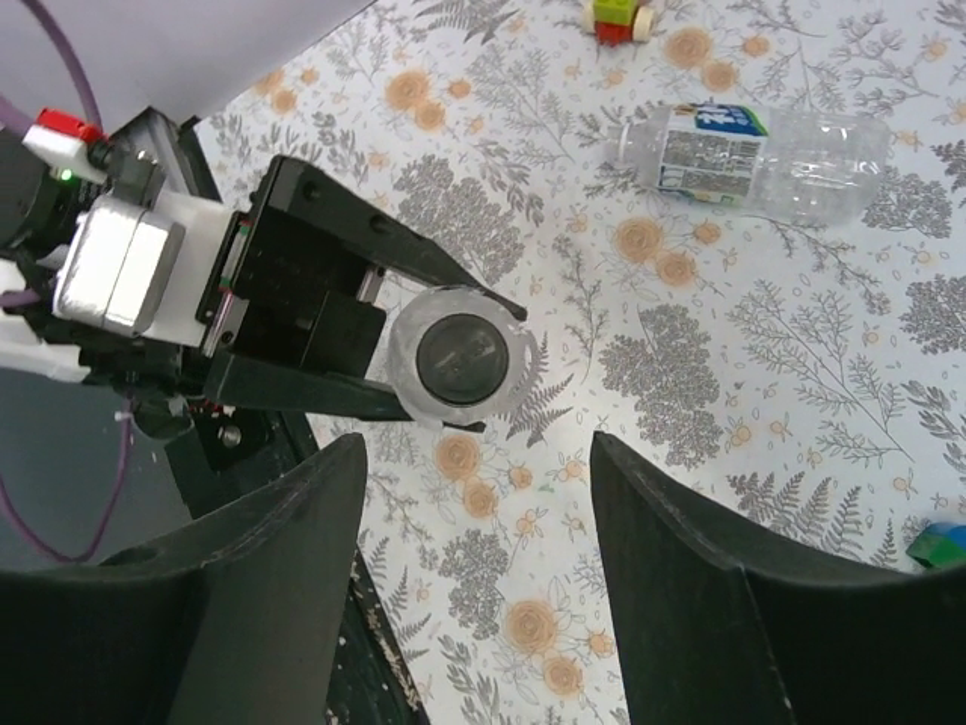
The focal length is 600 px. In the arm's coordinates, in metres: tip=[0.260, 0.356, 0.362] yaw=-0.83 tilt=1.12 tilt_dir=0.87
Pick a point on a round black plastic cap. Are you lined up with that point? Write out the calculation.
Round black plastic cap: pixel (461, 354)
Spot straight below the gripper: (592, 490)
Offset right in the picture: about -0.014 m
Offset up in the picture: about 0.032 m
Picture right, in the arm's axes = (cos(yaw), sin(yaw)) = (cos(-0.83), sin(-0.83)) = (0.675, -0.738)
Picture up, in the arm's axes = (-sin(yaw), cos(yaw)) = (0.738, 0.675)
Move = offset right * picture right + offset up * picture up = -0.014 * (0.675, -0.738) + 0.032 * (0.738, 0.675) = (0.014, 0.032) m
Goal = tip + move = (0.260, 0.356) + (0.014, 0.032) = (0.274, 0.388) m
Distance to move = sqrt(0.014^2 + 0.032^2) = 0.035 m
Lined up (within 0.02 m)? 0.035 >= 0.02, so no
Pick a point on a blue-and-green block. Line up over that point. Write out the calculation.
Blue-and-green block: pixel (938, 547)
Spot straight below the gripper: (592, 490)
Offset right in the picture: about 0.223 m
Offset up in the picture: about -0.038 m
Picture right, in the arm's axes = (cos(yaw), sin(yaw)) = (cos(-0.83), sin(-0.83)) = (0.675, -0.738)
Picture up, in the arm's axes = (-sin(yaw), cos(yaw)) = (0.738, 0.675)
Move = offset right * picture right + offset up * picture up = 0.223 * (0.675, -0.738) + (-0.038) * (0.738, 0.675) = (0.122, -0.190) m
Goal = tip + move = (0.260, 0.356) + (0.122, -0.190) = (0.382, 0.166) m
Distance to move = sqrt(0.122^2 + (-0.190)^2) = 0.226 m
Lined up already (within 0.02 m)? 0.226 >= 0.02, so no
